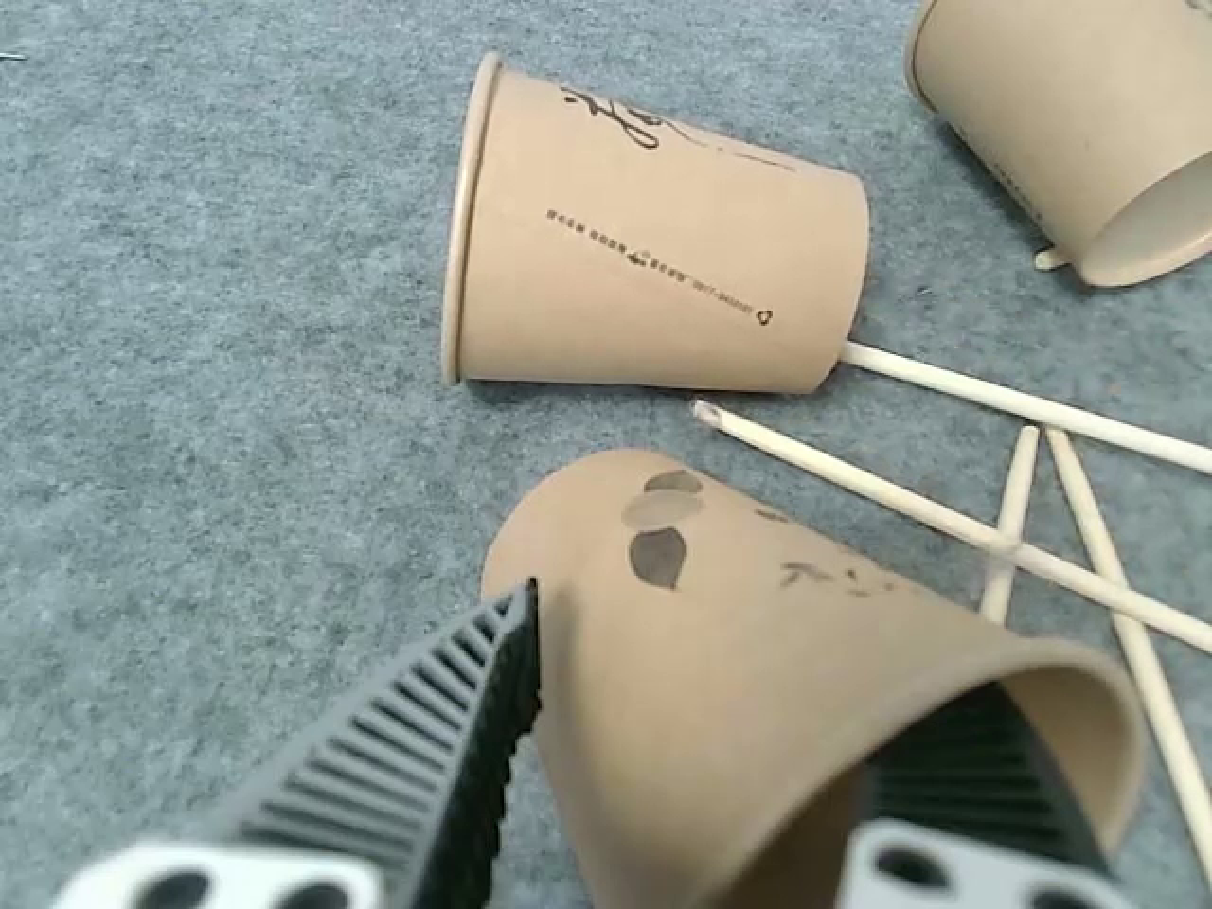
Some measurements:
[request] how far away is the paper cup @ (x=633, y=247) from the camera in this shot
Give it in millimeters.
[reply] Around 174 mm.
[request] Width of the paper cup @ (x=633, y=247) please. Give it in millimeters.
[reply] Around 57 mm.
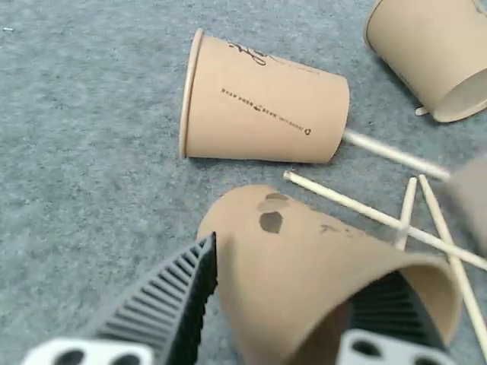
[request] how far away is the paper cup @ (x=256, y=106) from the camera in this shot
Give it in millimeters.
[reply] Around 176 mm.
